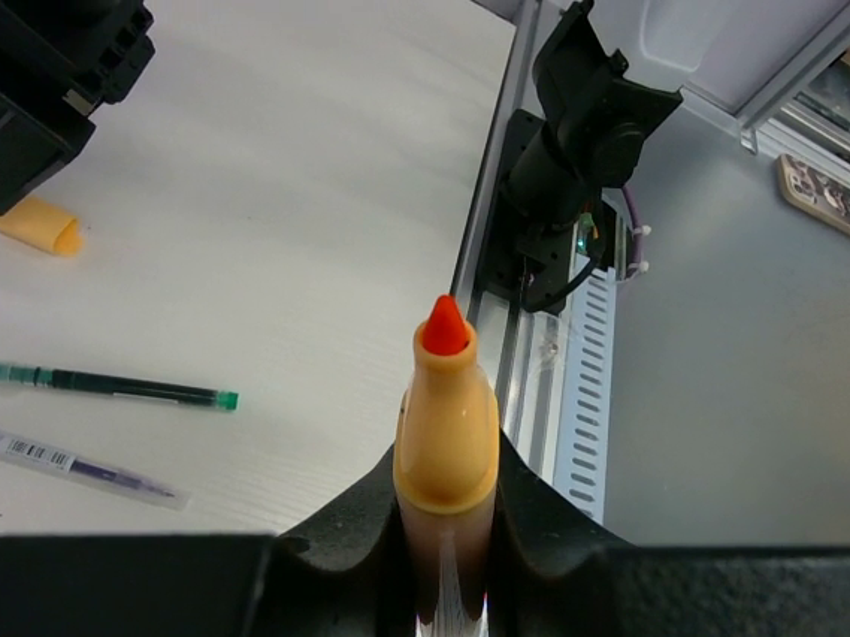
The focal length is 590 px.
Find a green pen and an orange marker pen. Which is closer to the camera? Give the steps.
Green pen: pixel (3, 373), depth ≈ 27.3 cm
Orange marker pen: pixel (448, 426), depth ≈ 7.4 cm
Compare the depths: 7.4 < 27.3
Closer to the camera: orange marker pen
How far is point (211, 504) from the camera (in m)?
0.29
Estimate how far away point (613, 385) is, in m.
0.43
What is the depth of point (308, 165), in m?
0.40
